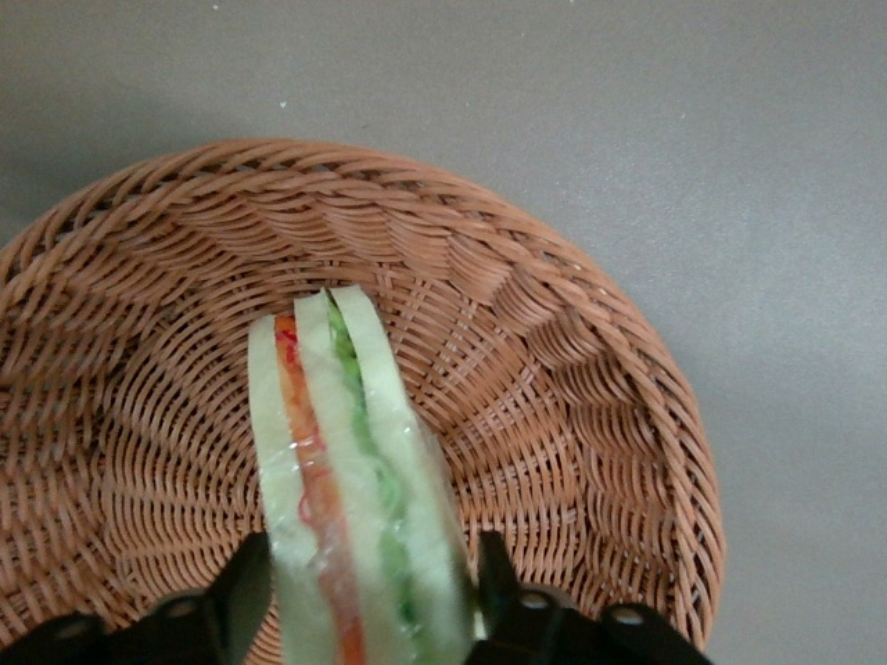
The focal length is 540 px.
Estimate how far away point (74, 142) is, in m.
0.219
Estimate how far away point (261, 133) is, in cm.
21.4
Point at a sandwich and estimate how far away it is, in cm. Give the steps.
Position in the image: (348, 459)
Edge pixels: (261, 496), (442, 469)
Apparent span = √((442 − 261)² + (496 − 469)²) = 183 px
True span ≈ 5.2 cm
Distance = focal length × true span ÷ apparent span = 540 × 5.2 ÷ 183 = 15.3 cm
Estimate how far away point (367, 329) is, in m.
0.184
